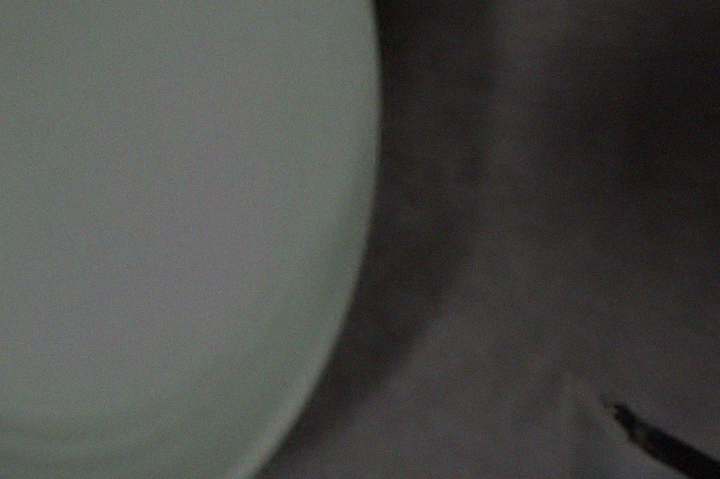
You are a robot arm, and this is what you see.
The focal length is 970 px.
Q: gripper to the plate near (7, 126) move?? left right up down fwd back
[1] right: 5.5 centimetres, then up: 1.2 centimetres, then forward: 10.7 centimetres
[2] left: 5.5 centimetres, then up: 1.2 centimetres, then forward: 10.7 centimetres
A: [2] left: 5.5 centimetres, then up: 1.2 centimetres, then forward: 10.7 centimetres
